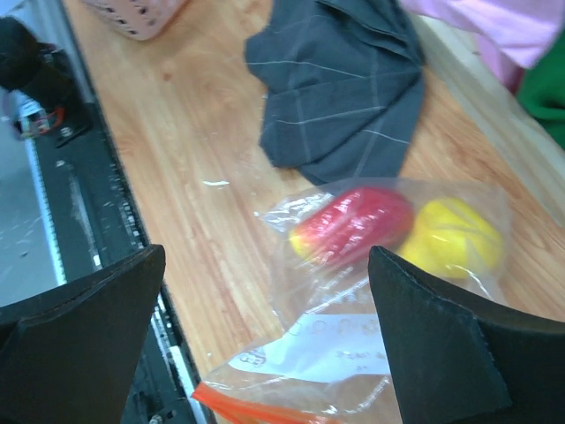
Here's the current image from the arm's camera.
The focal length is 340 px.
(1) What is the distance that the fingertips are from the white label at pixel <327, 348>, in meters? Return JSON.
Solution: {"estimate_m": 0.119}
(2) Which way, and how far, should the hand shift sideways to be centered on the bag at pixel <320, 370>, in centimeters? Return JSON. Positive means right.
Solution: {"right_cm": 3.4}
